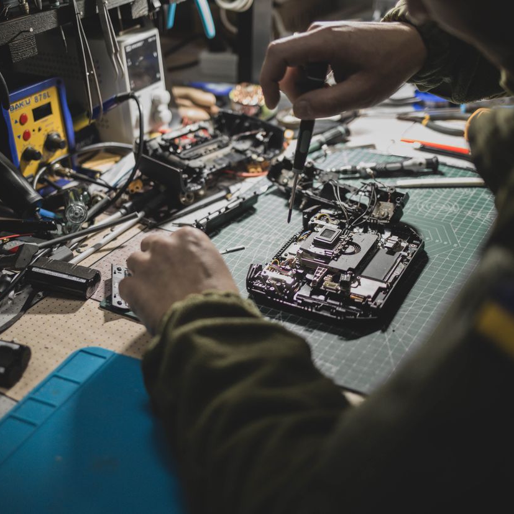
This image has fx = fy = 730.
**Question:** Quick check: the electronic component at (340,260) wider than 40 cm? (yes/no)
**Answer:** no

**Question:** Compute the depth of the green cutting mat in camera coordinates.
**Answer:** 67.0 cm

